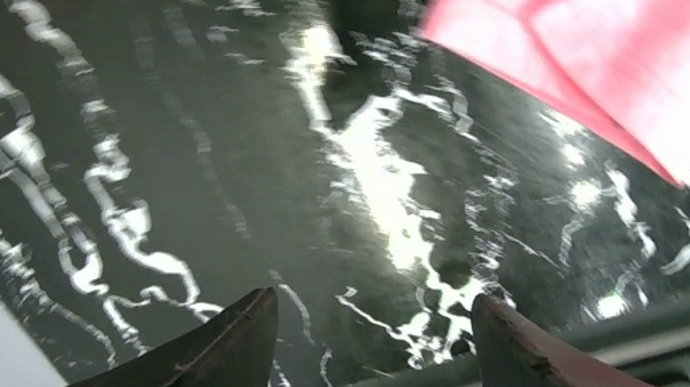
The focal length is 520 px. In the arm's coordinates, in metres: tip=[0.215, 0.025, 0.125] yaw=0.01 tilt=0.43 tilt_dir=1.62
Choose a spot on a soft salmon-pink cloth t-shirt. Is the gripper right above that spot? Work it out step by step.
Soft salmon-pink cloth t-shirt: at (653, 25)
Where the gripper would land: (382, 173)
Offset right in the image ≈ 0.110 m
Offset up in the image ≈ 0.072 m
Image right, in the arm's axes = (cos(yaw), sin(yaw)) = (cos(0.01), sin(0.01)) = (1.000, 0.010)
Image up, in the arm's axes = (-sin(yaw), cos(yaw)) = (-0.010, 1.000)
Move = offset right · image right + offset up · image up = 0.110 · (1.000, 0.010) + 0.072 · (-0.010, 1.000) = (0.109, 0.073) m
New position = tip + move = (0.215, 0.025) + (0.109, 0.073) = (0.324, 0.098) m
Length of the move = √(0.109² + 0.073²) = 0.131 m
Lined up (within 0.02 m)? 0.131 ≥ 0.02, so no
